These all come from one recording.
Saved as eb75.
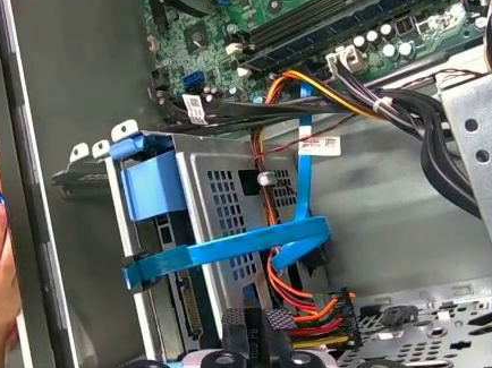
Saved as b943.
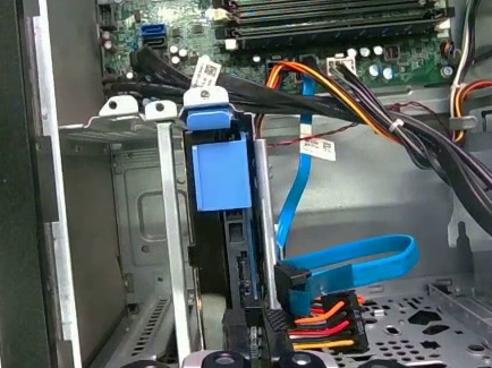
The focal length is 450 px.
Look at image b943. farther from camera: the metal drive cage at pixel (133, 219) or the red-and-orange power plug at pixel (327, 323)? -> metal drive cage
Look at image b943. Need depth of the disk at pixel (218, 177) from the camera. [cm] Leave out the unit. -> 17.6
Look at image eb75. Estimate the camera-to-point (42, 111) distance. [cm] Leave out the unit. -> 25.9
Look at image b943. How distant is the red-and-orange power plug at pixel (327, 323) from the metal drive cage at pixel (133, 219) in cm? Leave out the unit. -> 18.9
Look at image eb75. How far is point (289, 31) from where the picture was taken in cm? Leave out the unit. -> 31.9
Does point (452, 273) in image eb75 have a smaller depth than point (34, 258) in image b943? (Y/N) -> N
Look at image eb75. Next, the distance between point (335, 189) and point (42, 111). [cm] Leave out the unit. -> 20.7
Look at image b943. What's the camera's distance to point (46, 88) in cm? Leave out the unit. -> 16.2
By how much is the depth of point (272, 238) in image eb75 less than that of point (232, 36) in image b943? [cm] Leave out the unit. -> 12.7
